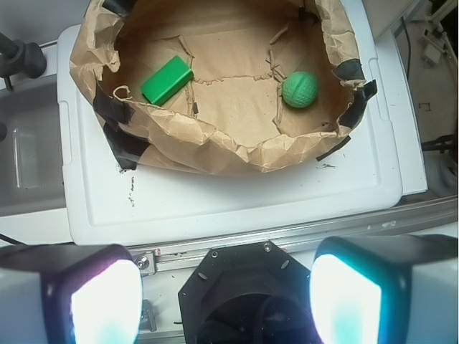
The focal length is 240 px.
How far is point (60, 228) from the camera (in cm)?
29.4
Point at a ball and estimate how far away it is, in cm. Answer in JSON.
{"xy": [299, 89], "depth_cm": 25.7}
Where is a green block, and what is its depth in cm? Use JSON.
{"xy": [167, 80], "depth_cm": 27.7}
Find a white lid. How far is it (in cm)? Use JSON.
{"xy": [237, 193], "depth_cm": 28.4}
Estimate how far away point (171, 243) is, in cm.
28.6
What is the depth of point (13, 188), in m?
0.301
